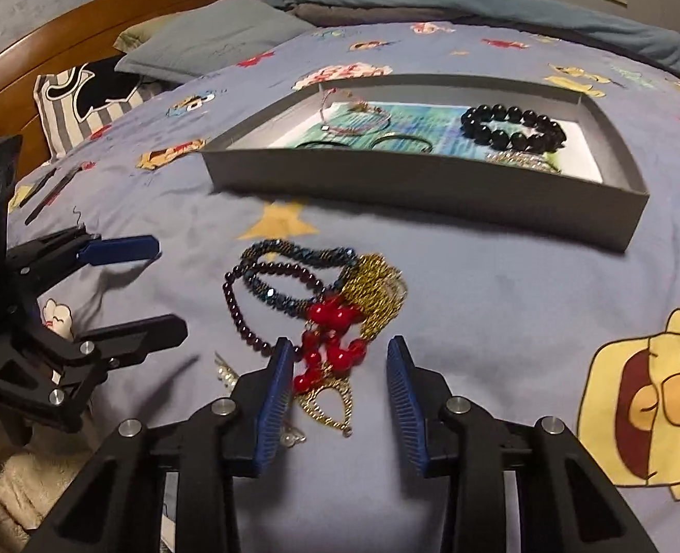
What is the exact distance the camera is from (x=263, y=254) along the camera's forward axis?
18.4 centimetres

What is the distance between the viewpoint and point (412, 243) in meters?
0.156

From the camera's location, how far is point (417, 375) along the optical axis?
3.73 inches

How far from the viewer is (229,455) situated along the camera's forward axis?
0.201 feet

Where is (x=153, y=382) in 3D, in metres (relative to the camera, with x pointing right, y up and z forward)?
(-0.103, -0.059, 0.147)

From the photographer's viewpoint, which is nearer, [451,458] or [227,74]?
[451,458]

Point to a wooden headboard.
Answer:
(83,29)

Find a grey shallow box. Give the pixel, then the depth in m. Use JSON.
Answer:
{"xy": [425, 189], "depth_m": 0.155}

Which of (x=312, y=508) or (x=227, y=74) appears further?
(x=227, y=74)

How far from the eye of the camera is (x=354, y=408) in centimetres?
12.0

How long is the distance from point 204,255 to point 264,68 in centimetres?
59.7

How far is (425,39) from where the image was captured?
1.998ft

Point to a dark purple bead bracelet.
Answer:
[249, 313]

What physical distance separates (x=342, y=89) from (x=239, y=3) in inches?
43.94

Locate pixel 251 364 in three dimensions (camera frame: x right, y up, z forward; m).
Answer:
(-0.042, -0.042, 0.146)

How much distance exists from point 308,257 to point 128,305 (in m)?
0.134

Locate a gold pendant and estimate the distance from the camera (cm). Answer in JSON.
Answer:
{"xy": [346, 403], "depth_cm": 12.2}

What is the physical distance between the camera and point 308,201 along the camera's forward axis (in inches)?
7.80

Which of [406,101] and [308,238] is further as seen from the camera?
[406,101]

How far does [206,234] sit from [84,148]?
703 mm

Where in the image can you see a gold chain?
[378,288]

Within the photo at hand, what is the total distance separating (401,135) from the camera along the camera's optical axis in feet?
0.786

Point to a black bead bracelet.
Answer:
(513, 131)
